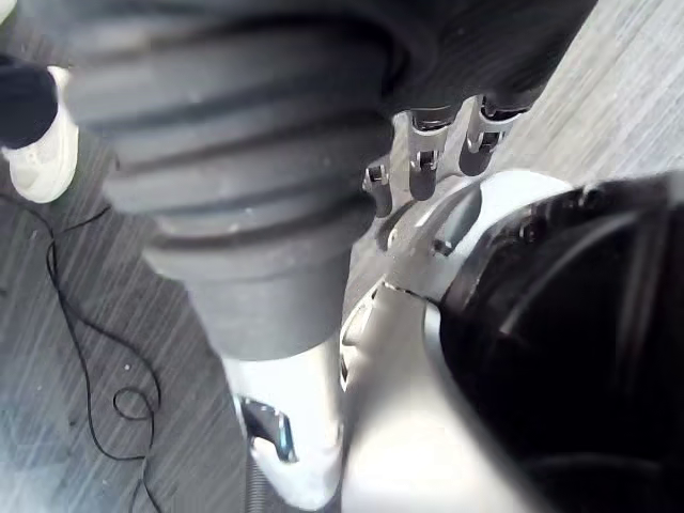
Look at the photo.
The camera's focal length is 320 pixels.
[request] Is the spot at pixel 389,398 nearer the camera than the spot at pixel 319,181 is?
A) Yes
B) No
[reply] B
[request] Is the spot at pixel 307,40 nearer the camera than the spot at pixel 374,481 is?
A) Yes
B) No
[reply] A
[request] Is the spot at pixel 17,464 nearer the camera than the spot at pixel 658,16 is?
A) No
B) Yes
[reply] A
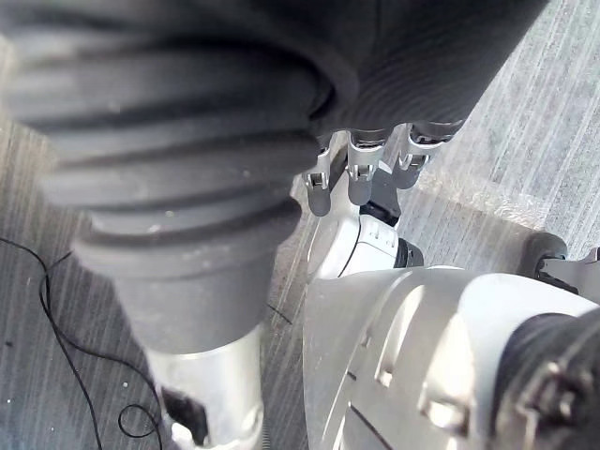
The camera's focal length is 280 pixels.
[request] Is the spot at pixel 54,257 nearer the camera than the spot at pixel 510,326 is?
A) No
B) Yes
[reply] A
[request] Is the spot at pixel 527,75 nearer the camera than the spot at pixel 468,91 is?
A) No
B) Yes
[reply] A
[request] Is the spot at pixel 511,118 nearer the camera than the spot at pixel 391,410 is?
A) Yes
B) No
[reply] B
